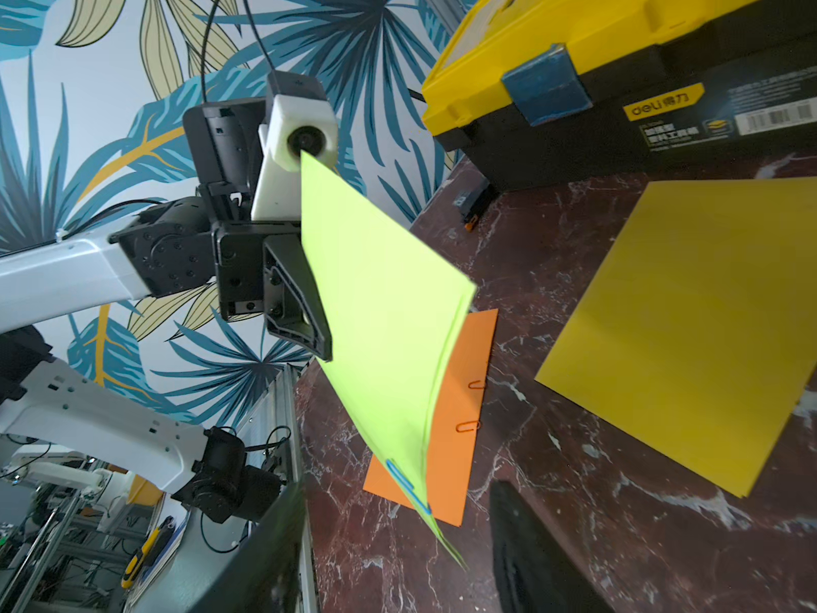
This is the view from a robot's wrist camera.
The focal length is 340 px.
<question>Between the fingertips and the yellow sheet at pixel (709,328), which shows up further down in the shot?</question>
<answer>The fingertips.</answer>
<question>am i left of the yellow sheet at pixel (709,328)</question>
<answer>Yep.</answer>
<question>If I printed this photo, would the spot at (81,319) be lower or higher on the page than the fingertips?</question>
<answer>Higher.</answer>
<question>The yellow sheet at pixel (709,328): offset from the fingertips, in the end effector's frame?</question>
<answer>0.219 m right; 0.036 m down; 0.147 m forward.</answer>
